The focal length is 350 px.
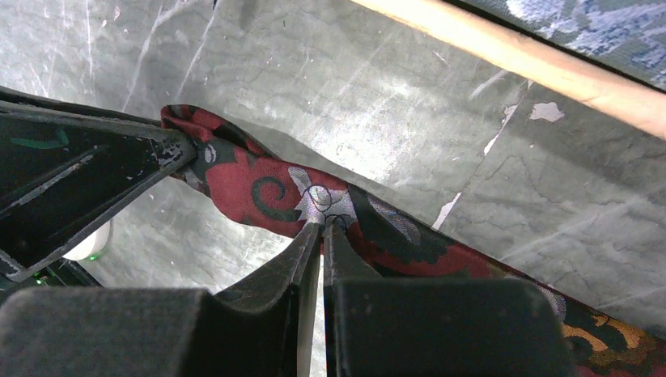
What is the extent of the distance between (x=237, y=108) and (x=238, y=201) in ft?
0.14

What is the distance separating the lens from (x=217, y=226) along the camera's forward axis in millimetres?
194

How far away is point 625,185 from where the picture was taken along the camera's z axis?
0.10 meters

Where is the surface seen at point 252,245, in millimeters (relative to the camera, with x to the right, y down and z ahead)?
(-42, 30, 185)

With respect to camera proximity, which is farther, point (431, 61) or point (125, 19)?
point (125, 19)

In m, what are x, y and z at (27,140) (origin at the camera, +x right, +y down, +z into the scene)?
(-0.112, -0.018, 0.128)

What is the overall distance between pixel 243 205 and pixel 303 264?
7.0 centimetres

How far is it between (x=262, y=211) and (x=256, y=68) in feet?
0.20

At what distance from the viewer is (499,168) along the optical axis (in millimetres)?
117

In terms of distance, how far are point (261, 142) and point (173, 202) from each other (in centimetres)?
8.1

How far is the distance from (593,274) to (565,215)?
2.2cm

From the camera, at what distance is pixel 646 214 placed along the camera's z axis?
0.335 ft

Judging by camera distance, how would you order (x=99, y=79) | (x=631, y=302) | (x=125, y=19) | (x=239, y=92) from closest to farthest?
1. (x=631, y=302)
2. (x=239, y=92)
3. (x=125, y=19)
4. (x=99, y=79)

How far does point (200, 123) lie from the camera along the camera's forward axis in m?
0.17

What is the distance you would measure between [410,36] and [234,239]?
0.13 m

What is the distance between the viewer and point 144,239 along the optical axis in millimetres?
233

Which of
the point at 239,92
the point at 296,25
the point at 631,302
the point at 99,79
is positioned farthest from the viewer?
the point at 99,79

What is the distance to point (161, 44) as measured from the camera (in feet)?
0.57

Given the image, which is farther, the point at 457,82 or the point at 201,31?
the point at 201,31

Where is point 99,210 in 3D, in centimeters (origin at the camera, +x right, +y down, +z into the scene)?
(-9.7, 0.9, 14.5)

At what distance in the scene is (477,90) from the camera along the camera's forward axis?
0.11 m

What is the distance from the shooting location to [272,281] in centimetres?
8.4

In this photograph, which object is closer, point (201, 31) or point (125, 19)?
point (201, 31)
